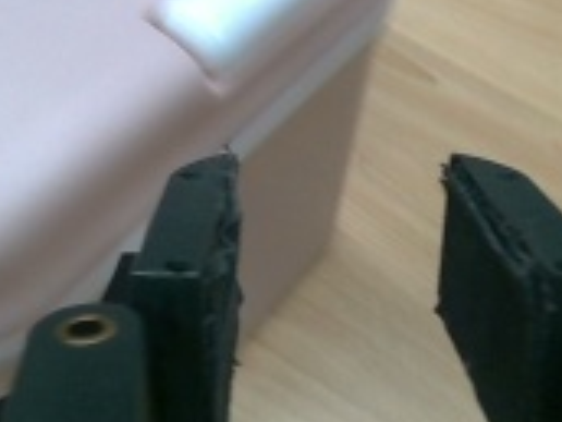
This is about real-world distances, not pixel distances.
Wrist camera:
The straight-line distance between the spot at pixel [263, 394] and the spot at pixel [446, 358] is 6.9 centimetres.
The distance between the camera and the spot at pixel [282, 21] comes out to 15.9 centimetres.
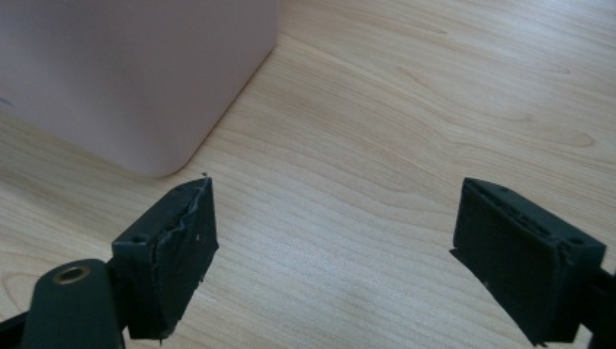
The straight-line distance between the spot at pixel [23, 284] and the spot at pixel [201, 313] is 8.6 centimetres.
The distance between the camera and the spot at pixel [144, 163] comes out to 16.6 centimetres.
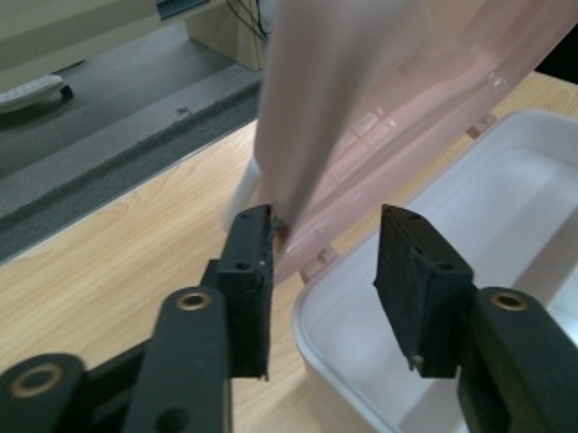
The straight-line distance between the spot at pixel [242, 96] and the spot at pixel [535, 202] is 147.6 centimetres.
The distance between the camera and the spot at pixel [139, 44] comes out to 199.9 centimetres.
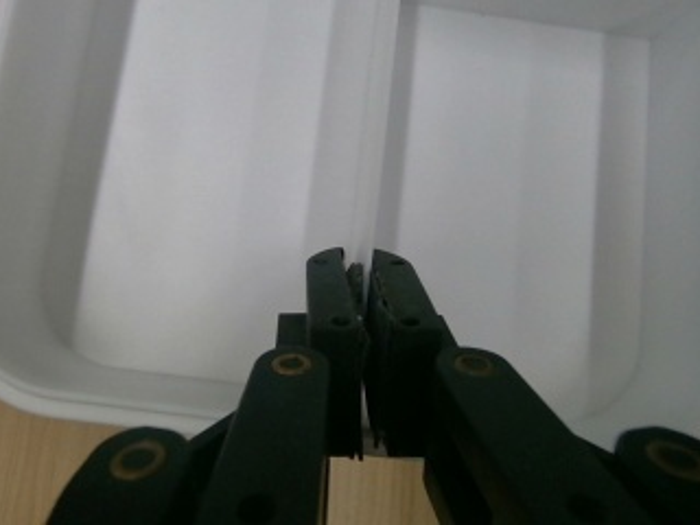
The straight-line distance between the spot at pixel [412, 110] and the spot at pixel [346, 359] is 14.5 centimetres.
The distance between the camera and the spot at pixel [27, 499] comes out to 27.0 centimetres.
